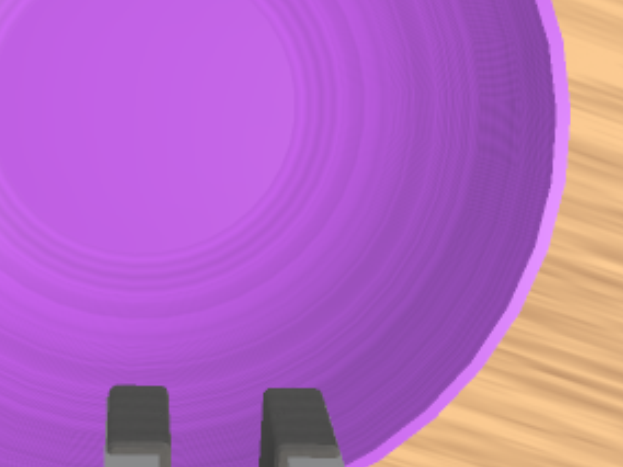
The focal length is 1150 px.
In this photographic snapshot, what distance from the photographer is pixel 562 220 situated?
0.310m

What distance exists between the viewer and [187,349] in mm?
292

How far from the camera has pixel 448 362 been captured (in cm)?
27.2

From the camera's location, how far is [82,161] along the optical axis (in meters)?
0.279

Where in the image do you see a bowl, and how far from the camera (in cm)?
(141,108), 27.7 cm

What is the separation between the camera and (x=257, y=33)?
0.901 feet

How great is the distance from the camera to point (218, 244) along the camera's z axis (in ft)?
0.959
